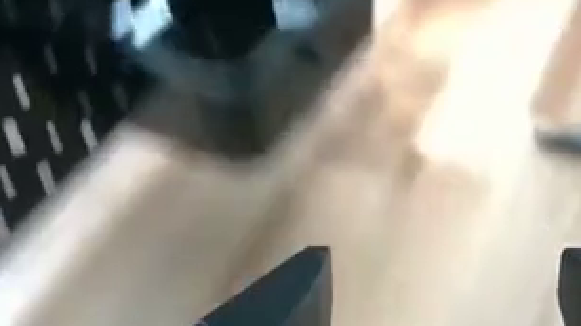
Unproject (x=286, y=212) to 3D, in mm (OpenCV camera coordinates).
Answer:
(-1, 22, 282)

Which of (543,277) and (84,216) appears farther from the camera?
(84,216)

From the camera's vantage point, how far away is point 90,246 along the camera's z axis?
0.950ft

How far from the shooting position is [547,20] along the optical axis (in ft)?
1.105

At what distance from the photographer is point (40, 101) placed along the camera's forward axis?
0.852 ft

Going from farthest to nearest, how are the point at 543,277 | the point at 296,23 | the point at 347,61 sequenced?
the point at 543,277, the point at 347,61, the point at 296,23

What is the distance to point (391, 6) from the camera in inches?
14.46

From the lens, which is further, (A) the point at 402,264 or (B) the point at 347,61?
(A) the point at 402,264

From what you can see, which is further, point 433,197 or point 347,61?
point 433,197

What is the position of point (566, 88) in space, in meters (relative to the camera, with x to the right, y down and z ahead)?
(0.142, -0.039, 0.301)

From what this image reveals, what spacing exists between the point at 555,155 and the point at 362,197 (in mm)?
93

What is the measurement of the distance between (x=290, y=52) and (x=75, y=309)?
159mm

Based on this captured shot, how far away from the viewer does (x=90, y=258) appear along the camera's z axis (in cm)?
28.6

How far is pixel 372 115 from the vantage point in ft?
1.024

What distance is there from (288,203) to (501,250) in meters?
0.098

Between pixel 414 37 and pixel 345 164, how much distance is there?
100 millimetres

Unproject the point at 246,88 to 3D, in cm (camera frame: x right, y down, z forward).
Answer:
(-1.1, -1.9, 16.3)

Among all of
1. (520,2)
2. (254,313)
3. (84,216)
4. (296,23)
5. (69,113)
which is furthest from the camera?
(520,2)

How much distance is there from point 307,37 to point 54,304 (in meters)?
0.169

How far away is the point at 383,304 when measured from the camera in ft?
0.800

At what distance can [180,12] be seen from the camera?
0.775 ft

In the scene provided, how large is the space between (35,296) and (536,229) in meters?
0.214

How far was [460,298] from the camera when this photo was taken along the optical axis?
0.782 ft
